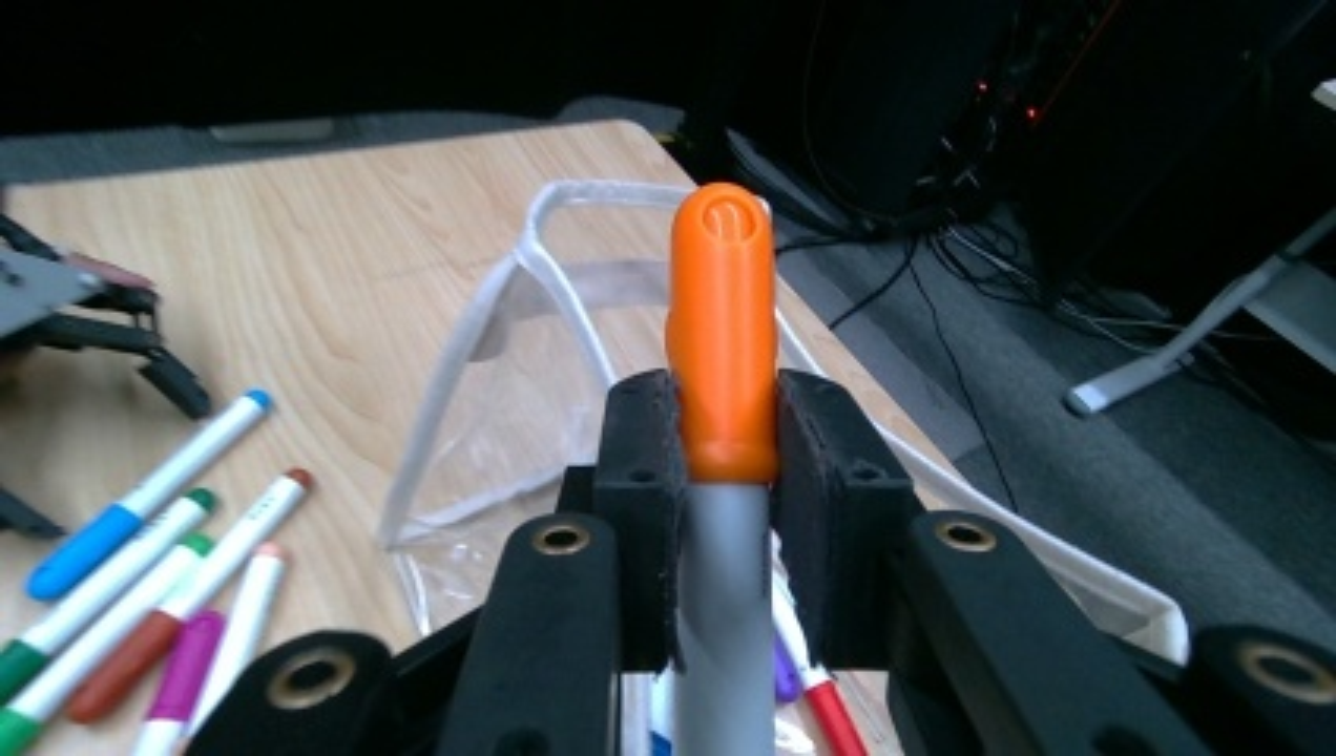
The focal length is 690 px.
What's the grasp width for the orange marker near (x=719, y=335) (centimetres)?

2 centimetres

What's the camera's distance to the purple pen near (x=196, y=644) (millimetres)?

299 millimetres

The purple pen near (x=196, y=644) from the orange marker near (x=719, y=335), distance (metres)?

0.31 metres

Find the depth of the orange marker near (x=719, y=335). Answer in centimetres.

12 centimetres

